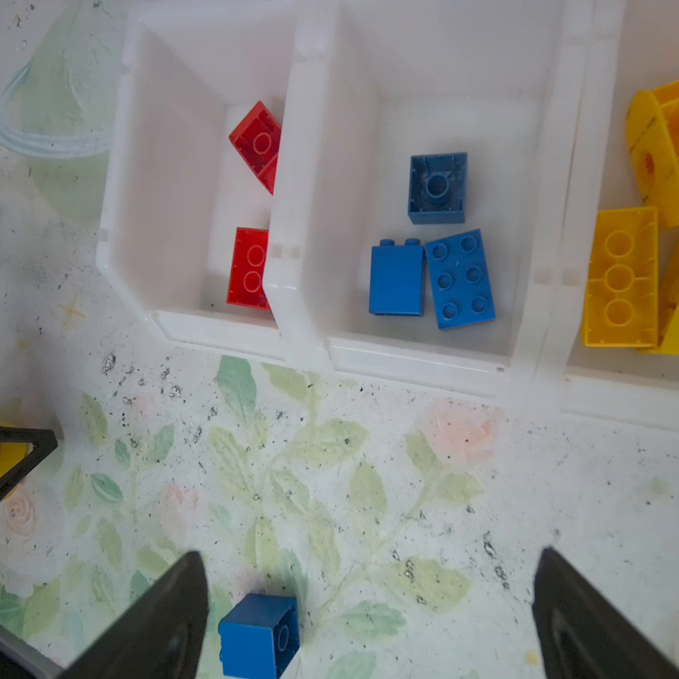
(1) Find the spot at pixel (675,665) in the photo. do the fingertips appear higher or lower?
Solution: higher
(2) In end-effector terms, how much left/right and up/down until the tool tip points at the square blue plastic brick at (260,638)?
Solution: left: 2.7 inches, down: 6.7 inches
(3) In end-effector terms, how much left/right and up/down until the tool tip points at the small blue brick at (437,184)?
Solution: right: 1.4 inches, up: 2.4 inches
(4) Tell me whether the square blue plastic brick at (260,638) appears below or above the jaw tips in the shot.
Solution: below
